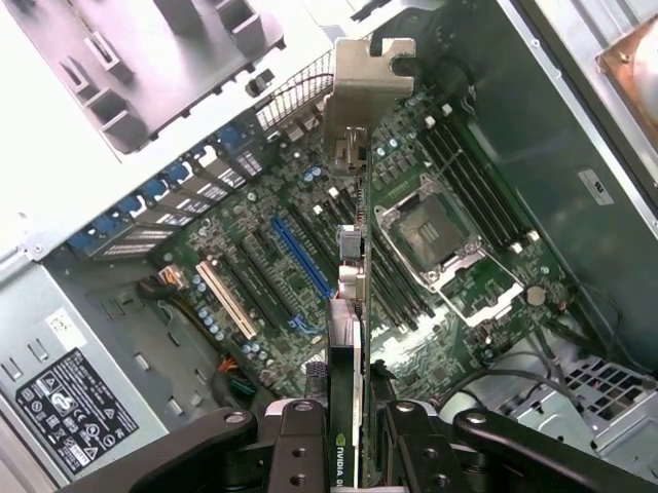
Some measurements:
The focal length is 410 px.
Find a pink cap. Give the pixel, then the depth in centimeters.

No pink cap in view.

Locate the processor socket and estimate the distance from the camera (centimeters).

(432, 231), 39.8 cm

